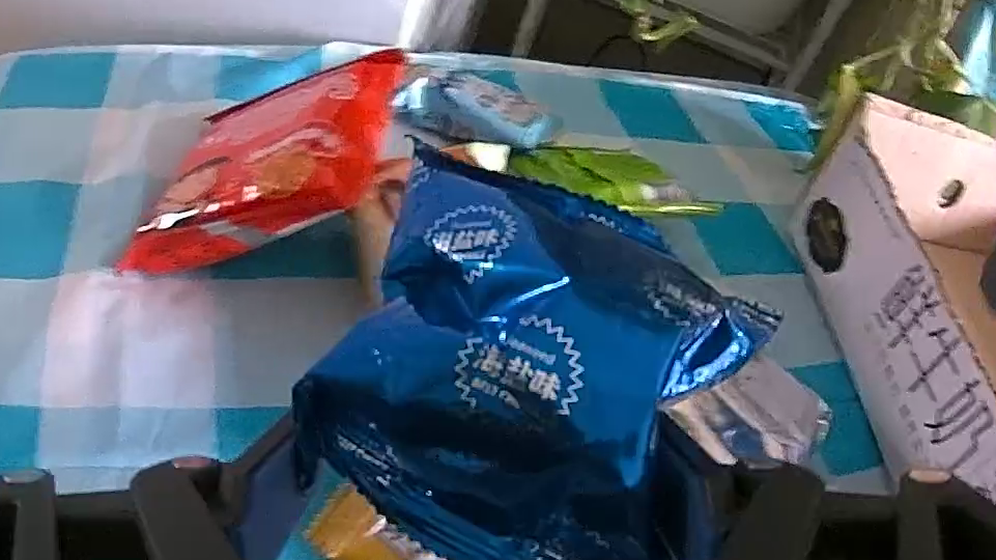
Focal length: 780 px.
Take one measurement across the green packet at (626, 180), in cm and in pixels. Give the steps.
Actual size ≈ 9.0 cm
Opposite edges: (533, 149), (718, 211)
Size in pixels = √((718 − 533)² + (211 − 149)²) = 195 px
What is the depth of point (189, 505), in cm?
8.3
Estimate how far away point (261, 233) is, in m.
0.245
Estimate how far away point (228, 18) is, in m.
0.423
